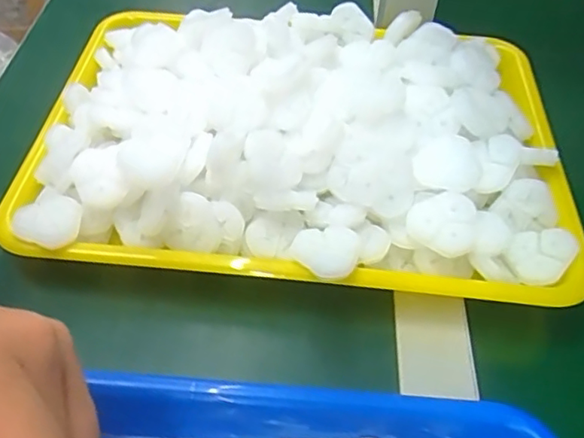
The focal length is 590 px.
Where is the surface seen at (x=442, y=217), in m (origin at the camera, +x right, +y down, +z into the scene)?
(0.080, -0.001, 0.318)

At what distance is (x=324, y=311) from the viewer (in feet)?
1.077

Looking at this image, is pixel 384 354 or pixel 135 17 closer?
pixel 384 354

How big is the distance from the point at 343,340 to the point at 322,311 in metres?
0.020

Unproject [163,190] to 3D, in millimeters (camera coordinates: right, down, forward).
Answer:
(-71, -16, 321)

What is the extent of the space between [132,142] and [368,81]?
5.83 inches

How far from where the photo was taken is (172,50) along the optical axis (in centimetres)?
39.2

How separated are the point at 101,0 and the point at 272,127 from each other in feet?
4.339

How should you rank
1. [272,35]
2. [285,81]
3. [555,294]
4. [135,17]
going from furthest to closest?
1. [135,17]
2. [272,35]
3. [285,81]
4. [555,294]

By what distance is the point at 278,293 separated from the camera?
33.1 centimetres

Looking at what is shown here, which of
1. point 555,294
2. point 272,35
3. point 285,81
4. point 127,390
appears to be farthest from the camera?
point 272,35

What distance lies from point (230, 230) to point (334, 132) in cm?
8.2

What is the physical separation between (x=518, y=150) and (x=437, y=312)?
11.0 cm

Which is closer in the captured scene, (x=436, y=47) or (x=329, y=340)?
(x=329, y=340)

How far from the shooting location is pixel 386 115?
349mm

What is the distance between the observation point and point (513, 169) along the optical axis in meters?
0.346

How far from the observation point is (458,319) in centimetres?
32.9

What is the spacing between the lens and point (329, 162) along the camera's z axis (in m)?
0.342

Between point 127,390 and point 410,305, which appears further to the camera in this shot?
point 410,305

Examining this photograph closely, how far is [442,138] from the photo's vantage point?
0.352 meters

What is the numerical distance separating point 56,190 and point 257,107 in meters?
0.127

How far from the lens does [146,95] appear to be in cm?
36.1

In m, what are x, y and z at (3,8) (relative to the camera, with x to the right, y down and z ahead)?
(-0.798, -0.583, 1.604)
